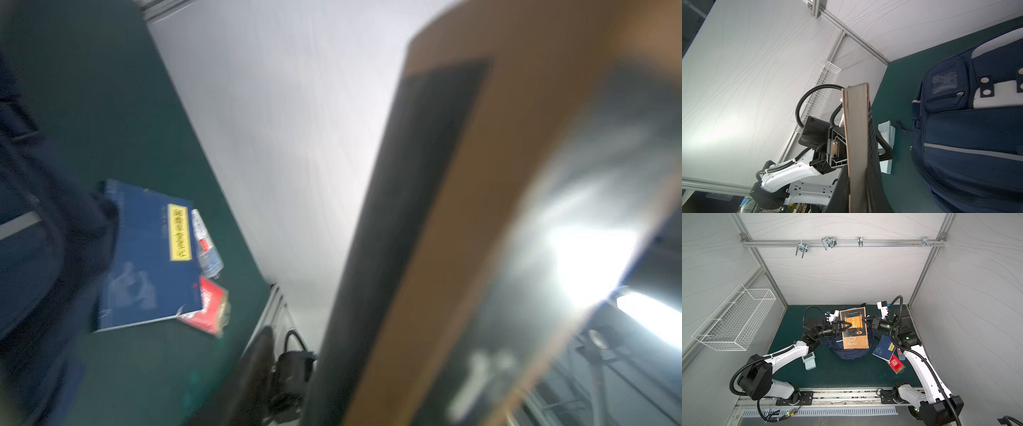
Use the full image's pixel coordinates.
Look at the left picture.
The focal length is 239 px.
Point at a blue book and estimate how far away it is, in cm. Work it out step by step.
Location: (147, 259)
Edges: (147, 323), (155, 192)
Size in pixels = √((155 − 147)² + (323 − 192)²) = 131 px
Real size ≈ 19.1 cm
Distance from the camera = focal length × real size ÷ size in pixels = 239 × 19.1 ÷ 131 = 34.8 cm
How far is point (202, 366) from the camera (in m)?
0.383
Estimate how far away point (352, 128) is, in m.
0.609
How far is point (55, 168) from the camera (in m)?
0.273
